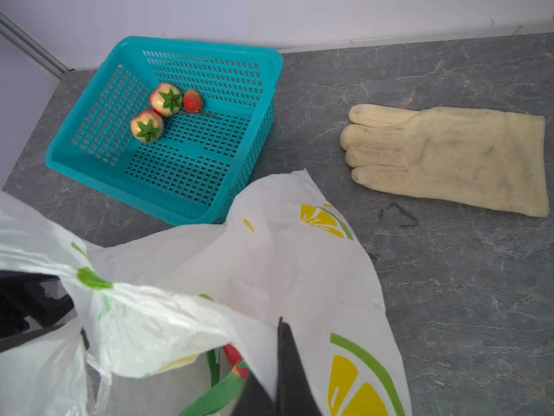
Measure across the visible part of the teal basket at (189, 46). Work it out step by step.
Actual size: about 26.4 cm
Edges: (129, 205), (204, 42)
Size in pixels = sqrt((204 - 129)^2 + (205 - 42)^2) = 179 px
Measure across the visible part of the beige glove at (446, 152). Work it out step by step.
Actual size: about 13.0 cm
Edges: (441, 199), (451, 107)
Size in pixels = sqrt((451 - 441)^2 + (199 - 107)^2) = 93 px
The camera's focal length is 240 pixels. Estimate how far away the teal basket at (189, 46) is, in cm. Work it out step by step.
Distance from the camera = focal length * actual size / size in pixels = 240 * 26.4 / 179 = 35.4 cm
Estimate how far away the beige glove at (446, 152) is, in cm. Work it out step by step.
Distance from the camera = focal length * actual size / size in pixels = 240 * 13.0 / 93 = 33.5 cm
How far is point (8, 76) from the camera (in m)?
0.59
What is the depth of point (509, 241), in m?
0.28
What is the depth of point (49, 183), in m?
0.53
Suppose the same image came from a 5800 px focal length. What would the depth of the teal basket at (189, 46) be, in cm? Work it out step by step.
Distance from the camera = focal length * actual size / size in pixels = 5800 * 26.4 / 179 = 855.4 cm
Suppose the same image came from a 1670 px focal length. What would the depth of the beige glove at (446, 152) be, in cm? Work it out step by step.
Distance from the camera = focal length * actual size / size in pixels = 1670 * 13.0 / 93 = 233.4 cm
